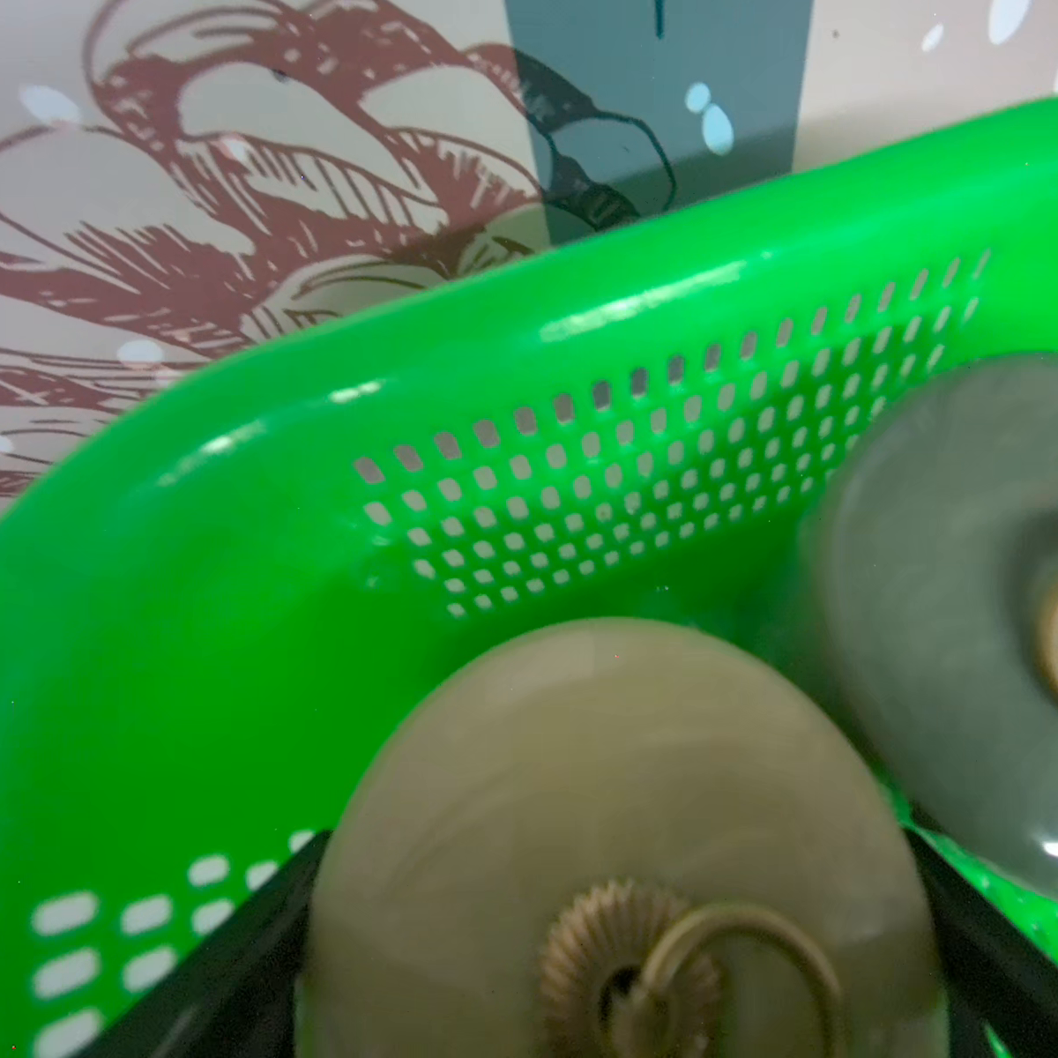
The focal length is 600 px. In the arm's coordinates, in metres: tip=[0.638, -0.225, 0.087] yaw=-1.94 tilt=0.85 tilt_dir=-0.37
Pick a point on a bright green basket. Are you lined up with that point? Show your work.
Bright green basket: at (558, 443)
Going straight down, the gripper lands at: (616, 853)
Offset right in the image: about -0.011 m
Offset up in the image: about 0.067 m
Image right, in the arm's axes = (cos(yaw), sin(yaw)) = (cos(-1.94), sin(-1.94)) = (-0.361, -0.933)
Image up, in the arm's axes = (-sin(yaw), cos(yaw)) = (0.933, -0.361)
Move = offset right * image right + offset up * image up = -0.011 * (-0.361, -0.933) + 0.067 * (0.933, -0.361) = (0.066, -0.014) m
Target = tip + move = (0.638, -0.225) + (0.066, -0.014) = (0.704, -0.239) m
Distance to move = sqrt(0.066^2 + (-0.014)^2) = 0.067 m
Lined up (within 0.02 m)? 0.067 >= 0.02, so no
